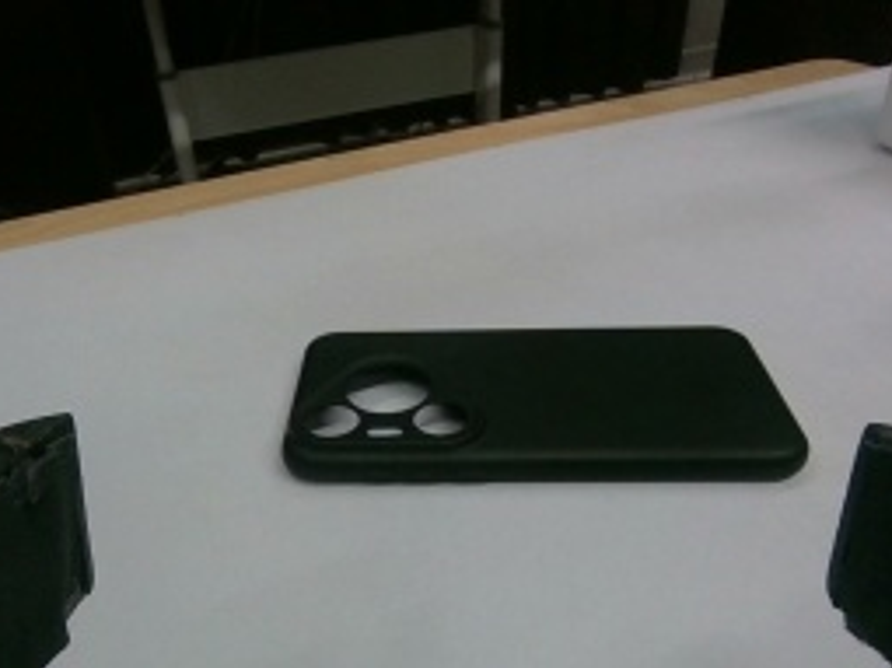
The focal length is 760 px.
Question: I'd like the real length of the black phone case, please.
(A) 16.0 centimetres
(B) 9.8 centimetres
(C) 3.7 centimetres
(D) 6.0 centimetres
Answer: A

